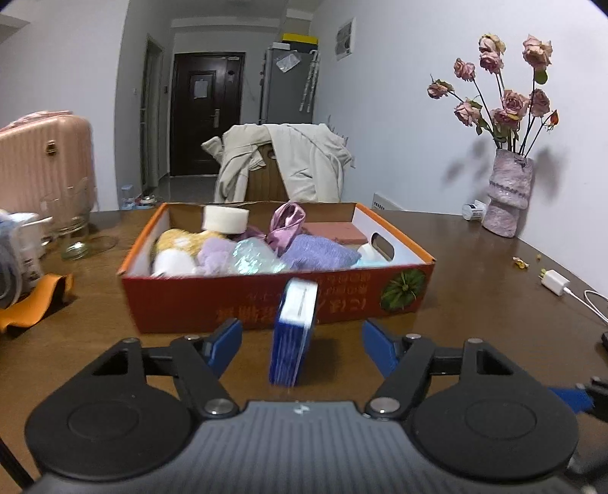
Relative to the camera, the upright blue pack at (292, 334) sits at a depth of 19.1 centimetres.
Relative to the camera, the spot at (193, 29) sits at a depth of 323.5 centimetres.
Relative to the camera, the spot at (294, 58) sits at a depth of 247.8 centimetres.
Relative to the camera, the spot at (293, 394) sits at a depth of 21.2 centimetres.
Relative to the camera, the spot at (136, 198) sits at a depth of 271.0 centimetres.
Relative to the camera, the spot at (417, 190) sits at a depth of 122.0 centimetres.
